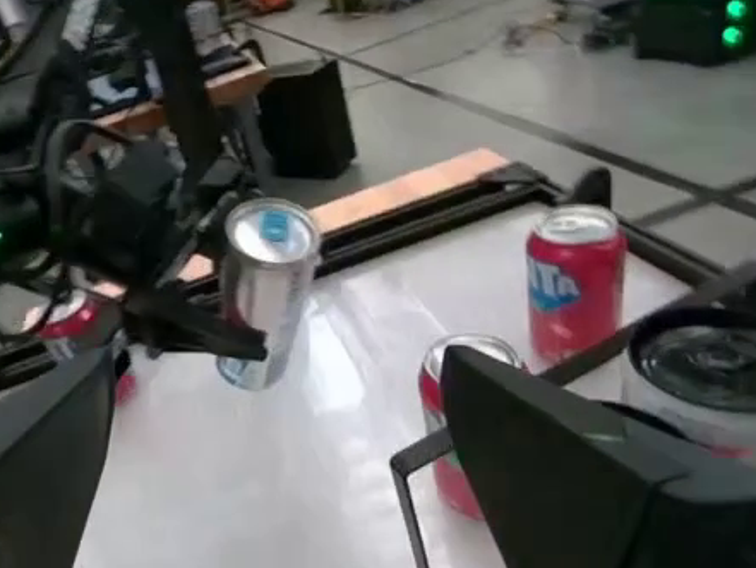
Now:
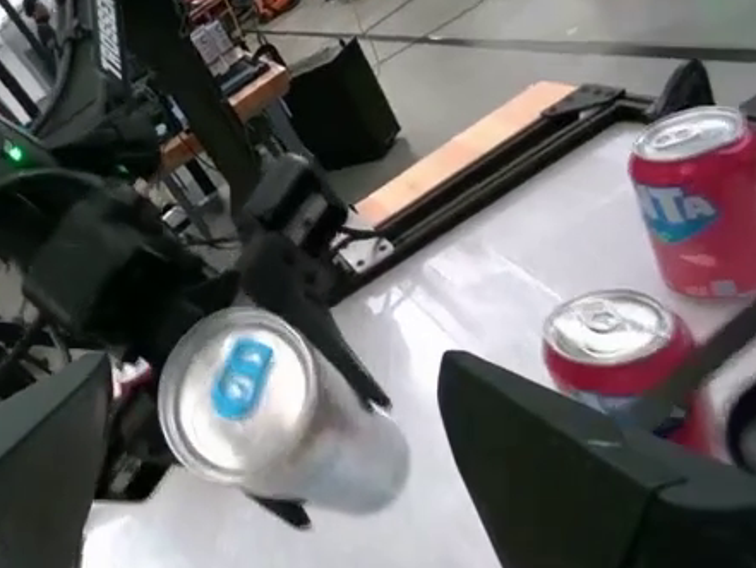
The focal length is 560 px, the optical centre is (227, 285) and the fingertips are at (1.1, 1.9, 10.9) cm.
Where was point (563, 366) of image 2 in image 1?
[431, 388]
